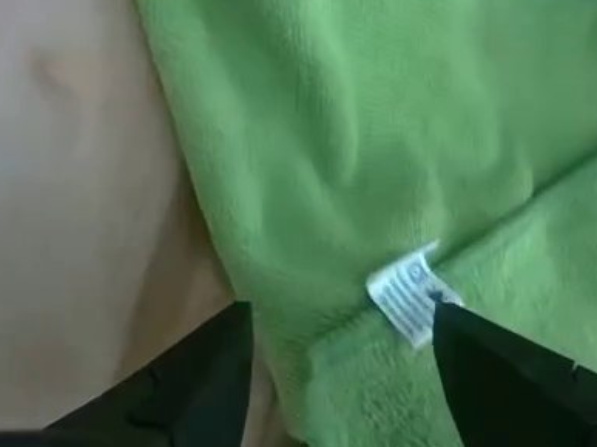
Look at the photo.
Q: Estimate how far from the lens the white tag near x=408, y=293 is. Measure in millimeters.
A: 123 mm.
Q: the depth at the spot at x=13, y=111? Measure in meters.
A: 0.102 m.
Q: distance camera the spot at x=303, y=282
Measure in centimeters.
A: 11.8 cm.
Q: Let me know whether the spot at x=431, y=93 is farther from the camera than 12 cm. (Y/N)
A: Y.
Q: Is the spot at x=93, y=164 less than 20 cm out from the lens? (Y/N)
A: Y.
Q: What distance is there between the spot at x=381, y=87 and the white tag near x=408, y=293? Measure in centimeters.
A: 6.3 cm.
